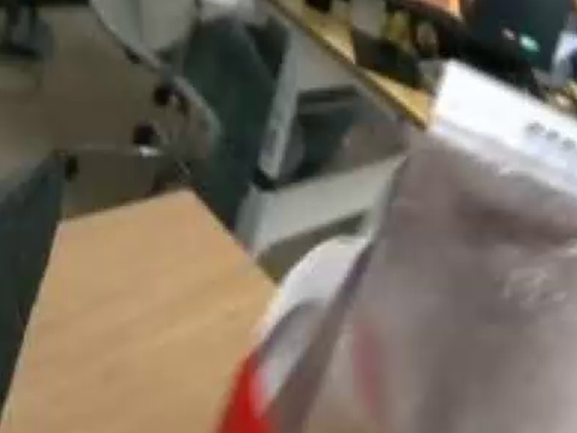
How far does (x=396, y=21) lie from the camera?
1.526 m

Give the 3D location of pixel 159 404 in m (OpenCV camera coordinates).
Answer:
(-0.116, 0.126, 0.646)

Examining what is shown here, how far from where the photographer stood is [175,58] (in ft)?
6.511

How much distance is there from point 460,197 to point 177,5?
1610 mm

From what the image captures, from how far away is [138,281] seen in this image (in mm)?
756

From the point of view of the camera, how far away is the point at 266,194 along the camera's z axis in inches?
75.58

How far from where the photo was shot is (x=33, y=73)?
2842 mm

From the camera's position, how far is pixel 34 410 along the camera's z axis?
595 millimetres

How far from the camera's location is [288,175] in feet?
6.294

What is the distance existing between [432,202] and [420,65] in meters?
1.126

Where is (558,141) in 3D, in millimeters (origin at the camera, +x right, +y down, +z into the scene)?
(153, -32, 409)

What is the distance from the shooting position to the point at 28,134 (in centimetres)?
253.4

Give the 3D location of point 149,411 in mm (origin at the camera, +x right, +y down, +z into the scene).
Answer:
(-123, 129, 636)

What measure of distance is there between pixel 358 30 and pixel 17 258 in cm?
145.6

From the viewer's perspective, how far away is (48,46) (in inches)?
115.58
